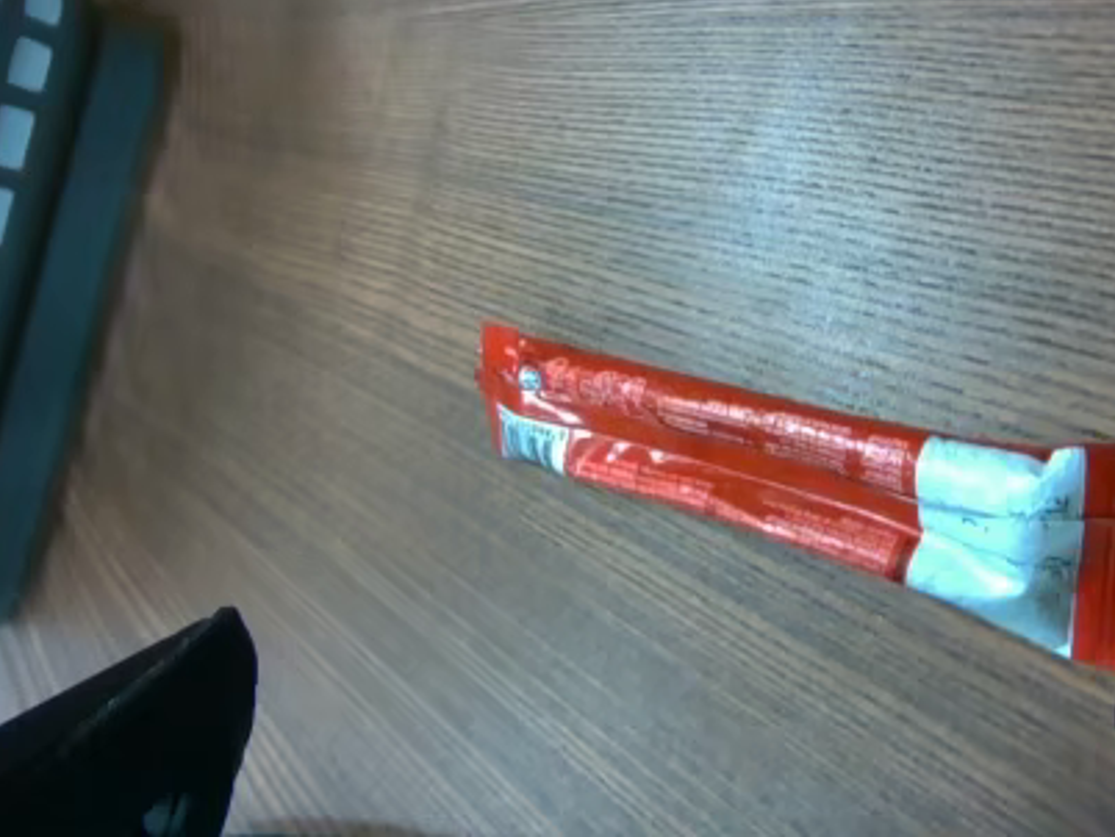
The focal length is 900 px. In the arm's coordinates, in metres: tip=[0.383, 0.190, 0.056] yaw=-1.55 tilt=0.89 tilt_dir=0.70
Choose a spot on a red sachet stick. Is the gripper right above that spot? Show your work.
Red sachet stick: at (811, 475)
Spot straight below the gripper: (942, 622)
Gap right in the picture ≈ -0.016 m
Gap up in the picture ≈ 0.023 m
Picture right, in the arm's axes = (cos(yaw), sin(yaw)) = (cos(-1.55), sin(-1.55)) = (0.021, -1.000)
Picture up, in the arm's axes = (-sin(yaw), cos(yaw)) = (1.000, 0.021)
Move = gap right × picture right + gap up × picture up = -0.016 × (0.021, -1.000) + 0.023 × (1.000, 0.021) = (0.023, 0.016) m
New position = tip + move = (0.383, 0.190) + (0.023, 0.016) = (0.406, 0.206) m
Distance to move = √(0.023² + 0.016²) = 0.028 m
Lined up (within 0.02 m)? 0.028 ≥ 0.02, so no
